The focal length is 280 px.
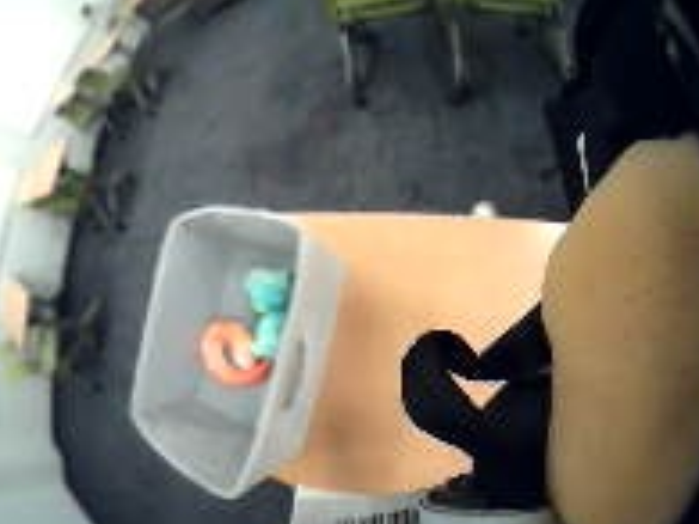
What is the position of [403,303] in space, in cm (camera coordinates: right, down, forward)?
(7.6, 5.7, 41.2)

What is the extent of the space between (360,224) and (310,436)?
336 millimetres

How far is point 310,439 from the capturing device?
406mm

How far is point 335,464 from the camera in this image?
1.280ft

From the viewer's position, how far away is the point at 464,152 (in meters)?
1.189

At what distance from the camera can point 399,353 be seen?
15.84 inches

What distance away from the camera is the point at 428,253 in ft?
1.360

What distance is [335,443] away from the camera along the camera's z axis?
398mm

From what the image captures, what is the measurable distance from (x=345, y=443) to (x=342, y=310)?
0.661 ft

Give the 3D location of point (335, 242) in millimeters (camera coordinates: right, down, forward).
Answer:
(-21, -31, 447)

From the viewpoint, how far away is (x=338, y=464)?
1.277 feet

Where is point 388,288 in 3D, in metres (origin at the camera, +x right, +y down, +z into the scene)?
(0.056, 0.038, 0.418)

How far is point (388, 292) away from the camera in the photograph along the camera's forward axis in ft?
1.370

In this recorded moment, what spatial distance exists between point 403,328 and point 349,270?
0.368 ft

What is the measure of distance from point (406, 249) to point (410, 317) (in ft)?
0.308

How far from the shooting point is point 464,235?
408 millimetres
